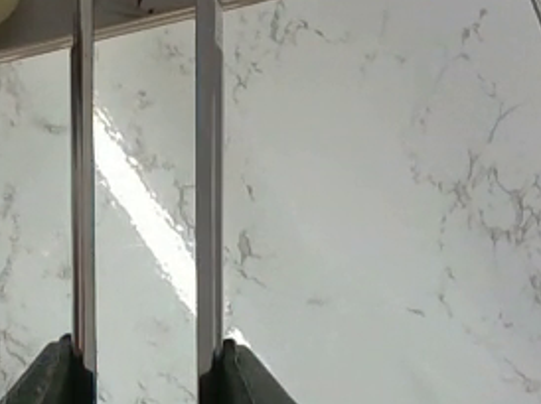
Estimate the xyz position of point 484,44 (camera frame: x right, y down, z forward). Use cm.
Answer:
(8.2, -6.1, 32.1)

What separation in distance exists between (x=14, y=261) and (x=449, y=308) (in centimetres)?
18.3

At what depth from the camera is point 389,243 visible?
32.5cm

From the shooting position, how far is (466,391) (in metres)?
0.353

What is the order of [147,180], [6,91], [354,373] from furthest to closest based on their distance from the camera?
[354,373] → [147,180] → [6,91]

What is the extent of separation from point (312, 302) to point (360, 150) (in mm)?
64

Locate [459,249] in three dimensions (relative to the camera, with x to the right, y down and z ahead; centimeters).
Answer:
(7.7, 2.0, 33.6)

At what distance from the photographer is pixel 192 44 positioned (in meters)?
0.281

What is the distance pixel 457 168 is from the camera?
1.075 feet

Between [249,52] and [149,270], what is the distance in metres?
0.090

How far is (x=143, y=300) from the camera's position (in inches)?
11.60

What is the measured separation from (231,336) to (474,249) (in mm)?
109

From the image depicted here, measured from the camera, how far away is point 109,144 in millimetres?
278

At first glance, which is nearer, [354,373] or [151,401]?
[151,401]

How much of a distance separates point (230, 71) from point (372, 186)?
0.244 ft

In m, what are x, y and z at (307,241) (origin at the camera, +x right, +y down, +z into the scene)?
(0.014, 0.016, 0.312)

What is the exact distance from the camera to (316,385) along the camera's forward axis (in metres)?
0.328

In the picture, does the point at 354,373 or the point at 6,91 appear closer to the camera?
the point at 6,91

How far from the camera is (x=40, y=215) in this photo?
0.902 feet

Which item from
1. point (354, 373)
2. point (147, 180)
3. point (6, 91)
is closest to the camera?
point (6, 91)

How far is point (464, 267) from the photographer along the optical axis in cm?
33.9

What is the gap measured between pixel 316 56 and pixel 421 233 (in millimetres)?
86

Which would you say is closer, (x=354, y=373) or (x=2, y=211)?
(x=2, y=211)
